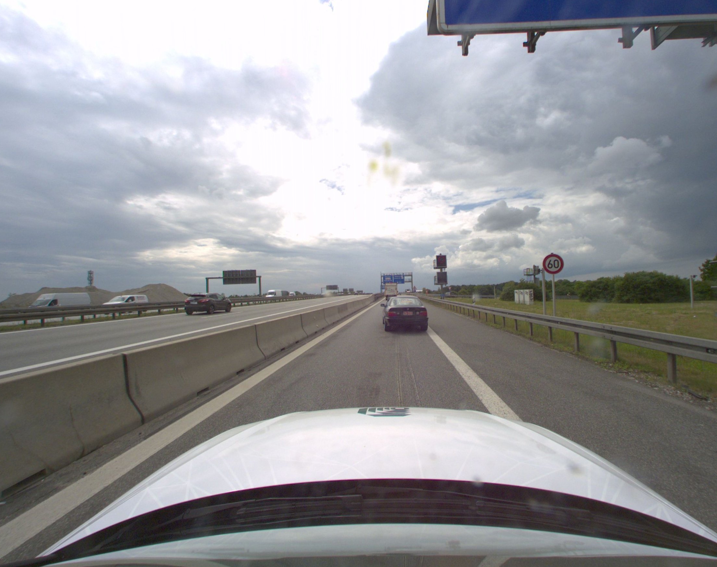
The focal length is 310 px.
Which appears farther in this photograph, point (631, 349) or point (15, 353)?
point (15, 353)

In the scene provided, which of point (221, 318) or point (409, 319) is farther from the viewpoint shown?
point (221, 318)

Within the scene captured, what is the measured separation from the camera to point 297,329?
10.3 metres

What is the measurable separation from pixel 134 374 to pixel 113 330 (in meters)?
13.2

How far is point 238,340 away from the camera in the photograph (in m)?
6.53

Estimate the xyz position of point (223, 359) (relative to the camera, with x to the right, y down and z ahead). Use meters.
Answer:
(-2.45, 1.37, 5.94)

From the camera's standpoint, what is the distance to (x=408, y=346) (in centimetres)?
862

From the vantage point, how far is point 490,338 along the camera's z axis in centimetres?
959

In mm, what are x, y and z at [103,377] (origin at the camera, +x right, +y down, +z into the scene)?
(-2723, 996, 3569)

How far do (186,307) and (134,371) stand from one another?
1875 centimetres

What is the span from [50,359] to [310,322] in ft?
22.2

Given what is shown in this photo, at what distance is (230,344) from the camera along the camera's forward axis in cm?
621

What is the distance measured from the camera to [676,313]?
17.3 metres

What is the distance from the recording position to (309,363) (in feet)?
22.5

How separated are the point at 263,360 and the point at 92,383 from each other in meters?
3.81

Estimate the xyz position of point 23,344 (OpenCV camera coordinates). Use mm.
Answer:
(-10631, 1917, 10773)

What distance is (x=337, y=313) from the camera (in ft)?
57.1

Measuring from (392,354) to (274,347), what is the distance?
2978 mm

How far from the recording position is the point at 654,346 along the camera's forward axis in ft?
16.1

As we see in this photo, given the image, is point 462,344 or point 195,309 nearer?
point 462,344

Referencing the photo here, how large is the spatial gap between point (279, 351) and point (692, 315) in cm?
2233

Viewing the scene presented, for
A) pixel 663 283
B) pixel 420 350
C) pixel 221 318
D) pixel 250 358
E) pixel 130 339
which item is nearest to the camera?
pixel 250 358

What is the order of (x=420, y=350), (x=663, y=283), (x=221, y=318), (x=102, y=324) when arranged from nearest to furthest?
(x=420, y=350), (x=102, y=324), (x=221, y=318), (x=663, y=283)
